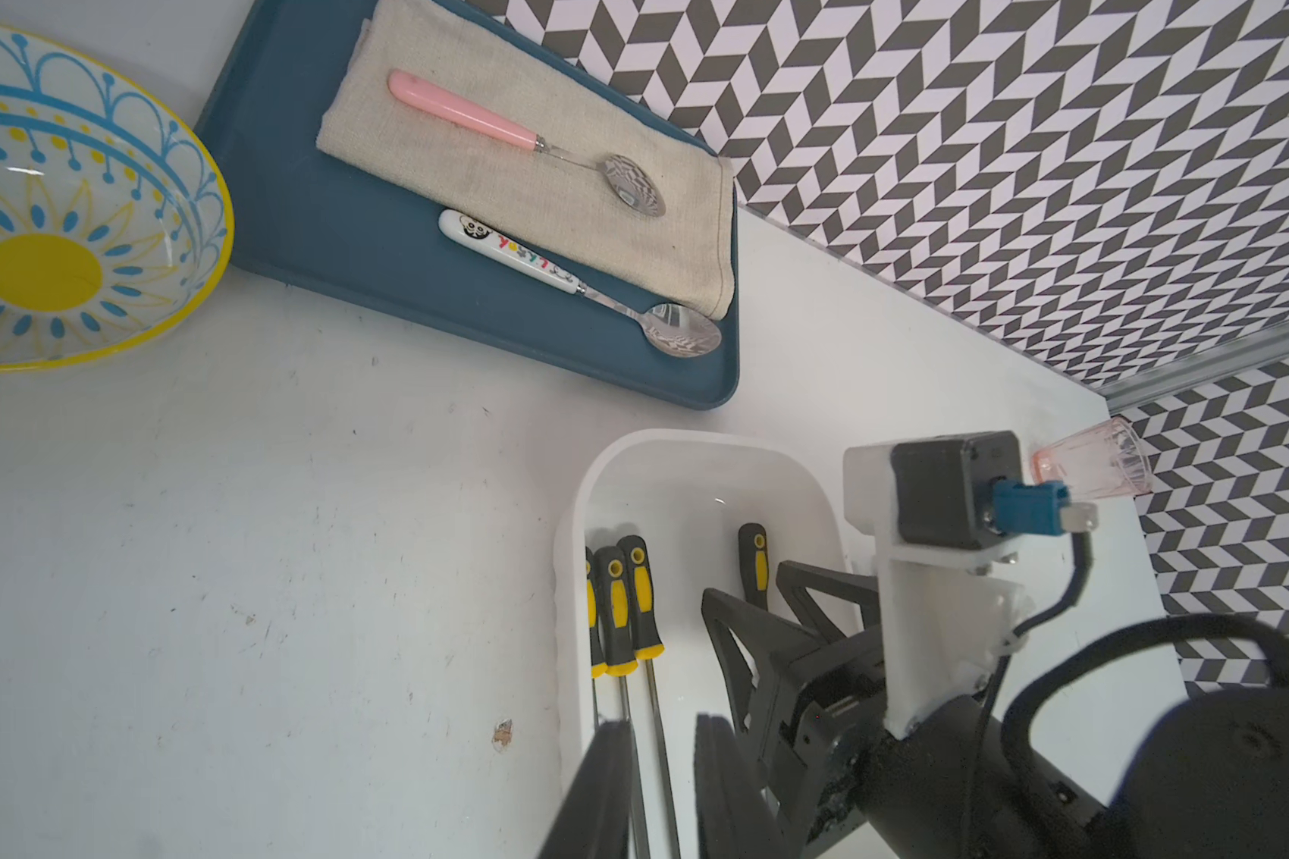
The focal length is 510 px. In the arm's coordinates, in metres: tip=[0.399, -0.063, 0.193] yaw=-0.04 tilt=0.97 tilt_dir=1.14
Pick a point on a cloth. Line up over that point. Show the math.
Cloth: at (500, 180)
Spot straight below the gripper: (441, 686)
Error right in the picture ≈ -0.004 m
Error up in the picture ≈ 0.281 m
Picture right, in the arm's axes = (cos(yaw), sin(yaw)) = (cos(-0.04), sin(-0.04)) = (0.999, -0.040)
Picture up, in the arm's axes = (-sin(yaw), cos(yaw)) = (0.040, 0.999)
Move = error right · picture right + error up · picture up = -0.004 · (0.999, -0.040) + 0.281 · (0.040, 0.999) = (0.007, 0.281) m
New position = tip + move = (0.399, -0.063) + (0.007, 0.281) = (0.406, 0.218) m
Length of the move = √(0.007² + 0.281²) = 0.281 m
Already lined up (within 0.02 m)? 0.281 ≥ 0.02, so no
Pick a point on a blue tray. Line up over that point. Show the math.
Blue tray: at (308, 215)
Spot straight below the gripper: (441, 686)
Error right in the picture ≈ -0.101 m
Error up in the picture ≈ 0.221 m
Picture right, in the arm's axes = (cos(yaw), sin(yaw)) = (cos(-0.04), sin(-0.04)) = (0.999, -0.040)
Picture up, in the arm's axes = (-sin(yaw), cos(yaw)) = (0.040, 0.999)
Move = error right · picture right + error up · picture up = -0.101 · (0.999, -0.040) + 0.221 · (0.040, 0.999) = (-0.092, 0.225) m
New position = tip + move = (0.399, -0.063) + (-0.092, 0.225) = (0.307, 0.162) m
Length of the move = √((-0.092)² + 0.225²) = 0.243 m
Already lined up (within 0.02 m)? 0.243 ≥ 0.02, so no
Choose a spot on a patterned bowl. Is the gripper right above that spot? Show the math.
Patterned bowl: at (43, 271)
Spot straight below the gripper: (441, 686)
Error right in the picture ≈ -0.185 m
Error up in the picture ≈ 0.155 m
Picture right, in the arm's axes = (cos(yaw), sin(yaw)) = (cos(-0.04), sin(-0.04)) = (0.999, -0.040)
Picture up, in the arm's axes = (-sin(yaw), cos(yaw)) = (0.040, 0.999)
Move = error right · picture right + error up · picture up = -0.185 · (0.999, -0.040) + 0.155 · (0.040, 0.999) = (-0.179, 0.162) m
New position = tip + move = (0.399, -0.063) + (-0.179, 0.162) = (0.220, 0.099) m
Length of the move = √((-0.179)² + 0.162²) = 0.241 m
Lined up (within 0.02 m)? 0.241 ≥ 0.02, so no
